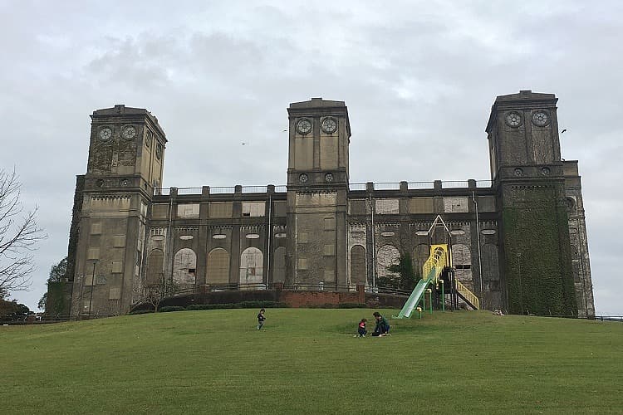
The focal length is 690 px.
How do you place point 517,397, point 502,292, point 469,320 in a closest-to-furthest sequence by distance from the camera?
1. point 517,397
2. point 469,320
3. point 502,292

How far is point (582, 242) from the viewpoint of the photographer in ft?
194

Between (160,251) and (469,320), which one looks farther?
(160,251)

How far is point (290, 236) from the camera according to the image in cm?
5769

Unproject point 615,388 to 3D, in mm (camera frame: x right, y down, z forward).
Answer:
(7429, 4429, 16844)

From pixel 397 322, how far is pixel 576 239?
33497 mm

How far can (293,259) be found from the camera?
5716cm

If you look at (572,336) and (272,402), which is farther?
(572,336)

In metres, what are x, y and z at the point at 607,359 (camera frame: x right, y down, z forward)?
(9.07, 4.67, 21.14)

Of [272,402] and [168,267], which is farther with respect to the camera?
[168,267]

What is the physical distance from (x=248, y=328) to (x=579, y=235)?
37768 mm

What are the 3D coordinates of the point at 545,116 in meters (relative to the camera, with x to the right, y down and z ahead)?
(19.86, -7.72, 58.62)

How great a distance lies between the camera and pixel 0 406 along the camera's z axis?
16.7m

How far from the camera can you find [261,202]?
204 ft

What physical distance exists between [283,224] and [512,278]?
65.7 ft

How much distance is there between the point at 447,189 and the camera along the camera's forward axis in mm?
59969

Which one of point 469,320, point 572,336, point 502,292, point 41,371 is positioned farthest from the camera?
point 502,292

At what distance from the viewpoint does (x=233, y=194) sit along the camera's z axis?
6281 cm

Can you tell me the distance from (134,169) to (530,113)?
3451cm

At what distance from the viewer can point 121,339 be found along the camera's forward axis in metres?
29.5

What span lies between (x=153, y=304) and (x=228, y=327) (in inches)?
857

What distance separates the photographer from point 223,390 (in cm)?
1752

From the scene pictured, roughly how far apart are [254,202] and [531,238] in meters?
24.0
